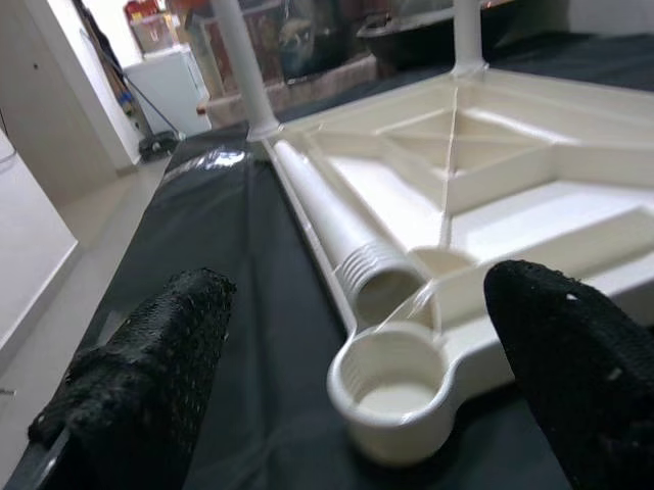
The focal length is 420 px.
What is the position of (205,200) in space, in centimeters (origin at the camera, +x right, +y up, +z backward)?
(-16.0, 5.3, -52.0)

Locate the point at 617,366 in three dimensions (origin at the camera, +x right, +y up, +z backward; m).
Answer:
(0.042, -0.018, -0.061)

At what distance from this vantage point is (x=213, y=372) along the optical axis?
0.282 feet

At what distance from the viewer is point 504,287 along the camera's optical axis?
0.092 metres

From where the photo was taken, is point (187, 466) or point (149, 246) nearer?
point (187, 466)

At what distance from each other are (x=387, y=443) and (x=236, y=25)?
54.9 cm

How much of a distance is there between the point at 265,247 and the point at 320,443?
0.688ft

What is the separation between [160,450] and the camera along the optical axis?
6.4cm

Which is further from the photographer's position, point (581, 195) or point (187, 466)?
point (581, 195)

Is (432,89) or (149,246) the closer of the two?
(149,246)

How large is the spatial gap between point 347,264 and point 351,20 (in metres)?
1.125

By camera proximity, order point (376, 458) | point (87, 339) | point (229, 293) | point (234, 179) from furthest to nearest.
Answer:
1. point (234, 179)
2. point (87, 339)
3. point (376, 458)
4. point (229, 293)

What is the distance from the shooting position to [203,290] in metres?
0.086

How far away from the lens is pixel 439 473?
16.9 cm

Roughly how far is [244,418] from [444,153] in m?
0.313

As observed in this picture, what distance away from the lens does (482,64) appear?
614 millimetres

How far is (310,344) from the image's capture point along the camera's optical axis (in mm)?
254

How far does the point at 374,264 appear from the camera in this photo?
221 mm

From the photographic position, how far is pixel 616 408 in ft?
0.199

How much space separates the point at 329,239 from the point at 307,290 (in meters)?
0.045

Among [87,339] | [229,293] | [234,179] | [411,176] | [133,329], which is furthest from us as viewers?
[234,179]

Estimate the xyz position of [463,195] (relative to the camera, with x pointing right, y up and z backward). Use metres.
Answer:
(0.107, 0.039, -0.340)

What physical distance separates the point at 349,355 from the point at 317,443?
4.6 cm
